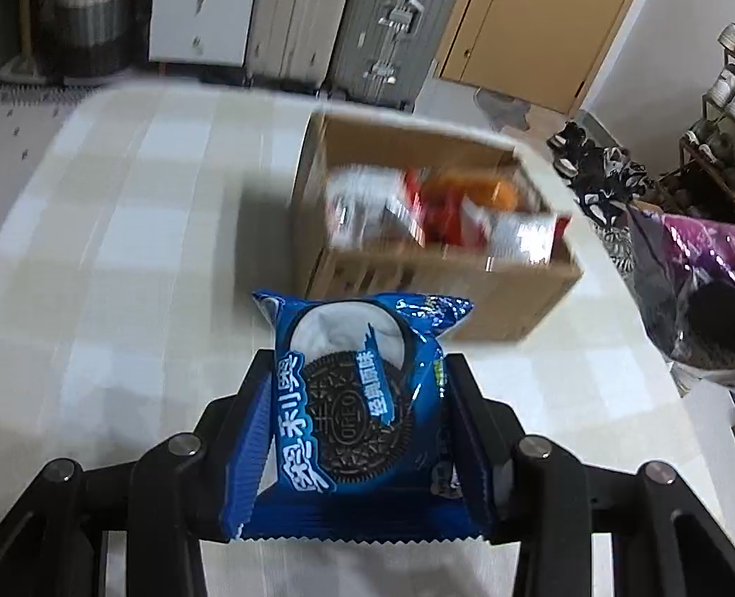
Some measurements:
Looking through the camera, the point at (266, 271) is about 41cm away.
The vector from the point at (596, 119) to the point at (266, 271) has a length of 307cm.
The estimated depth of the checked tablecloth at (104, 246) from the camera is 37cm.
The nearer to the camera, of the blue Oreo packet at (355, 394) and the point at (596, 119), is the blue Oreo packet at (355, 394).
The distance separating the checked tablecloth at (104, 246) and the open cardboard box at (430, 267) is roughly 31cm.
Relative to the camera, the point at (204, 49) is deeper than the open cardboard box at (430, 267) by 113cm.
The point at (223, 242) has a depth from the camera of 42cm.
